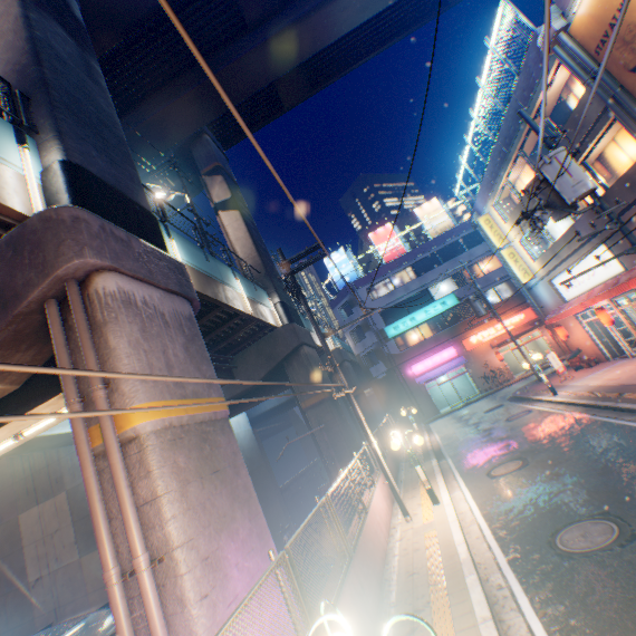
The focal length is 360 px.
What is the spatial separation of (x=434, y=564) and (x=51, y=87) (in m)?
14.1

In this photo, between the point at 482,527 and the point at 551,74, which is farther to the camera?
the point at 551,74

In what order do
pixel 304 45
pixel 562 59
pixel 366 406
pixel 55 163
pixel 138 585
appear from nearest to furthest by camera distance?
pixel 138 585 < pixel 55 163 < pixel 562 59 < pixel 304 45 < pixel 366 406

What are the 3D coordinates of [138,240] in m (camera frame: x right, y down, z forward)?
(-4.33, -1.89, 8.45)

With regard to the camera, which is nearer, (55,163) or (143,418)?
(143,418)

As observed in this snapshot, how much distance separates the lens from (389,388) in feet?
123

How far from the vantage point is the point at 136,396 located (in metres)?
6.20

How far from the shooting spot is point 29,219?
671cm

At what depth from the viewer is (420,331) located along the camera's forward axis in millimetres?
36510

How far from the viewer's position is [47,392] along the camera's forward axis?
766cm

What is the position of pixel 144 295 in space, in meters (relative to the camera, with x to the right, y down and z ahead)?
(-3.80, -0.51, 7.72)

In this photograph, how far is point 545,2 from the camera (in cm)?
228

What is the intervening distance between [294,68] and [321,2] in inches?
187

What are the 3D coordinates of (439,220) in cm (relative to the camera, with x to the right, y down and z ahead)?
(1349, -1097, 3976)

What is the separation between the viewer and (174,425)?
22.0ft

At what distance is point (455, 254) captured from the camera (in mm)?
37506

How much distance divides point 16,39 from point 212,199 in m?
15.6

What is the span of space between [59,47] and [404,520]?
678 inches

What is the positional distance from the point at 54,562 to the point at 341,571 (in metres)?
17.4

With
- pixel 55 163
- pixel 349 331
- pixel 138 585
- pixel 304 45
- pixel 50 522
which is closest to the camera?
pixel 138 585

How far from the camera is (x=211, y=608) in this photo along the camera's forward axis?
5536 millimetres

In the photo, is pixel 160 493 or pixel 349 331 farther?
pixel 349 331

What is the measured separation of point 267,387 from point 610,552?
1689 centimetres
